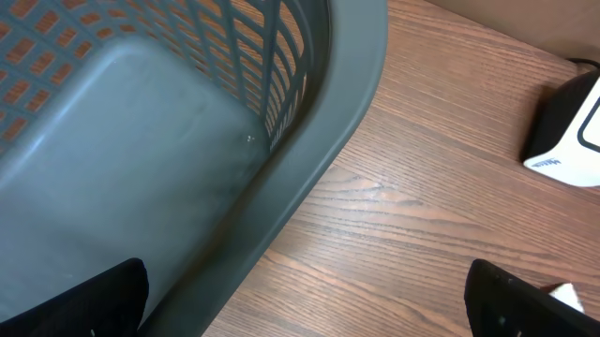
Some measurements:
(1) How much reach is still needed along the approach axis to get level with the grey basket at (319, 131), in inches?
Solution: 0.4 inches
